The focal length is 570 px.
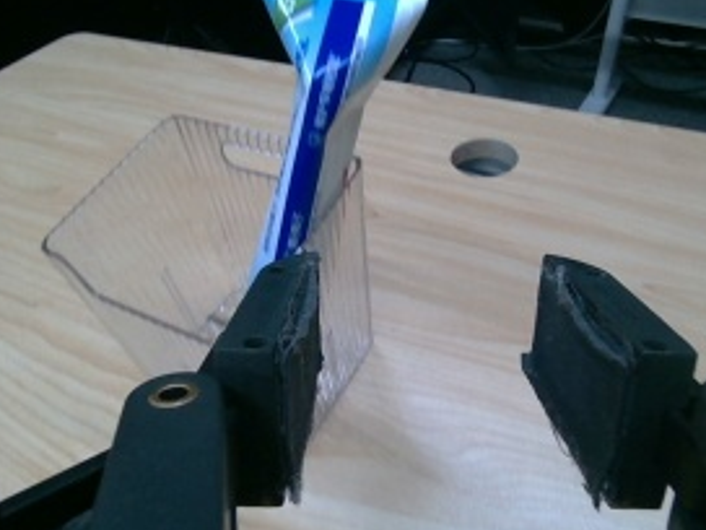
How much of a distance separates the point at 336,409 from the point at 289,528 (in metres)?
0.061

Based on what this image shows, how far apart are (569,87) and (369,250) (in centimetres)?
153.6

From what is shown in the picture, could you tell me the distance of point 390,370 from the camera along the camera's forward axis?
29.6 centimetres

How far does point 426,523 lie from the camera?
238 mm

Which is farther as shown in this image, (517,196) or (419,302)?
(517,196)

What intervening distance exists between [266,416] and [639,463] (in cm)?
5.0

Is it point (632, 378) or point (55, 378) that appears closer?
point (632, 378)

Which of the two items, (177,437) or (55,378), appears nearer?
(177,437)

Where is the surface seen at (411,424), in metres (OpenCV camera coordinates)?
(0.029, 0.078, 0.272)

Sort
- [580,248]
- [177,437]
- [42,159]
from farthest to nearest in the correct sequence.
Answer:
1. [42,159]
2. [580,248]
3. [177,437]

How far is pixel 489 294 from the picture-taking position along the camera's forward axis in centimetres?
32.4

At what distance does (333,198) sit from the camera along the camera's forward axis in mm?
220

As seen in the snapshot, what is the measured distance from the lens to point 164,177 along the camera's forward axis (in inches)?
11.15

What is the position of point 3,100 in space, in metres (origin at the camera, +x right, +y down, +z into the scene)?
(-0.348, -0.165, 0.585)

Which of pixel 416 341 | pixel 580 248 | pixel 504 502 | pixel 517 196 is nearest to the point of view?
pixel 504 502

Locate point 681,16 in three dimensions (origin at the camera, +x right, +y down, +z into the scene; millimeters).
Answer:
(812, -613, 1360)

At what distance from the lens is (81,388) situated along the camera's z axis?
0.315 metres

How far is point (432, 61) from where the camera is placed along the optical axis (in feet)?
6.011

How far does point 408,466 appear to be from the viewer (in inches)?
10.12

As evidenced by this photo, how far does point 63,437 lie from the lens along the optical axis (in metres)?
0.294

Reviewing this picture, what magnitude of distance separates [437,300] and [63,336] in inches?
8.82

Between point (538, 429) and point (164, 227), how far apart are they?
0.210 meters

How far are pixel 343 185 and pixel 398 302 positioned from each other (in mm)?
121
